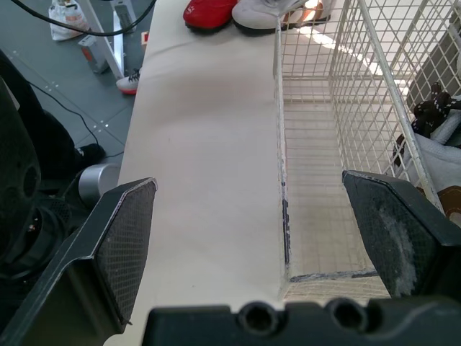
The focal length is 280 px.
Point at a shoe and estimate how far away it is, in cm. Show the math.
Pixel: (205, 16)
Opposite edges: (183, 16), (231, 16)
Size in pixels = 231 - 183 = 48 px
True size ≈ 7.6 cm
Depth = focal length × true size / size in pixels = 280 × 7.6 / 48 = 44.3 cm
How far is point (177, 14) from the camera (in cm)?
49.0
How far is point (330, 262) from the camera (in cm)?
25.3
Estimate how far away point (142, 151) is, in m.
0.337
